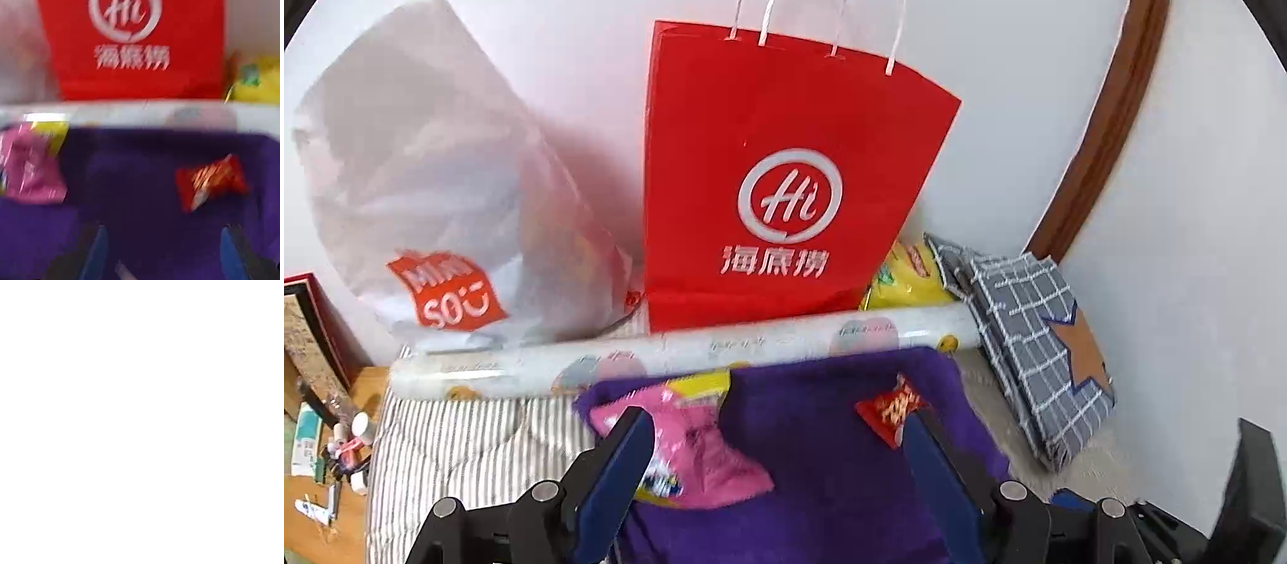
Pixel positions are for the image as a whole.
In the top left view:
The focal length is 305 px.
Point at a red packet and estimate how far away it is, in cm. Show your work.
Pixel: (212, 183)
Endpoints: (177, 192), (243, 173)
Span in the image = sqrt((243 - 177)^2 + (192 - 173)^2) = 69 px
Physical span ≈ 6.9 cm
Depth = focal length * physical span / span in the image = 305 * 6.9 / 69 = 30.5 cm
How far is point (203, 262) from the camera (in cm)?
24.9
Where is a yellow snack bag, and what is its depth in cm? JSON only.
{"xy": [276, 84], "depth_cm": 37.4}
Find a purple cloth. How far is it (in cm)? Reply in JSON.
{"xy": [158, 173], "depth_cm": 32.7}
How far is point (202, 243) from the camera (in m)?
0.264
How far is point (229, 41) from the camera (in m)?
0.445
